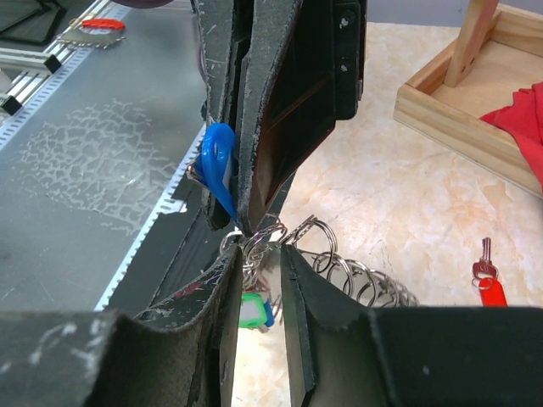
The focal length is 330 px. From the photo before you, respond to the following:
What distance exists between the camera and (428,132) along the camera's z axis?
0.442 metres

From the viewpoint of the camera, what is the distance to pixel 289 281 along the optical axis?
0.121m

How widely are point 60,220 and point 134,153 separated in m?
0.141

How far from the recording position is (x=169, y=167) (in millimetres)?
486

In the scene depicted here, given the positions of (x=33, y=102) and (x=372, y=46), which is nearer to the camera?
(x=372, y=46)

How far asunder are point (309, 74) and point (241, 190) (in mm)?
66

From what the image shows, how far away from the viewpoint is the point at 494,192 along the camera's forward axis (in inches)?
15.46

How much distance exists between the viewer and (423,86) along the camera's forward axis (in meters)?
0.444

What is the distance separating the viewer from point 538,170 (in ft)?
1.148

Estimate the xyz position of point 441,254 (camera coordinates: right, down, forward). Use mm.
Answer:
(189, 54, 366)

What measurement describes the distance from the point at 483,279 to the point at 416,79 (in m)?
0.261

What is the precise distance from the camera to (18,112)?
1.997 feet

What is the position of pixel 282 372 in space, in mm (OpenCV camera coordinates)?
(11, 167, 331)

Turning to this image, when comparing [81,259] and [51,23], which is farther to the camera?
[51,23]

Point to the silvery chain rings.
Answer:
[356, 275]

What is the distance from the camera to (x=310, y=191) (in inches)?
17.11

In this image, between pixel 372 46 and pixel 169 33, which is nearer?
pixel 372 46

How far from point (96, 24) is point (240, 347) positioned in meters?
0.750
